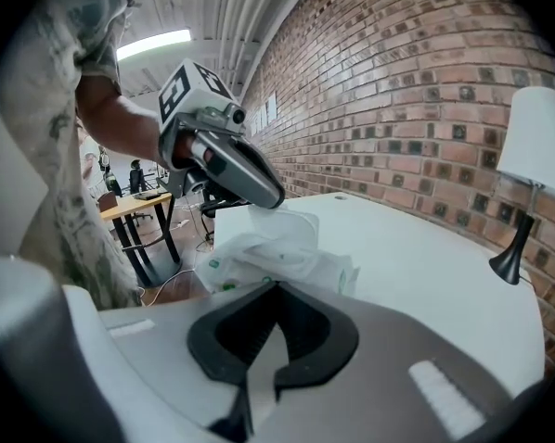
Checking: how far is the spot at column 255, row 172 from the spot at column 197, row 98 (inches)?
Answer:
3.6in
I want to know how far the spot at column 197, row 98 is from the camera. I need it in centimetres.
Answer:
9.2cm
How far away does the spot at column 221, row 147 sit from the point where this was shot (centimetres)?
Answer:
11.3cm
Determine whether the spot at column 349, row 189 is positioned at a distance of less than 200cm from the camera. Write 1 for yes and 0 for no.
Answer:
1
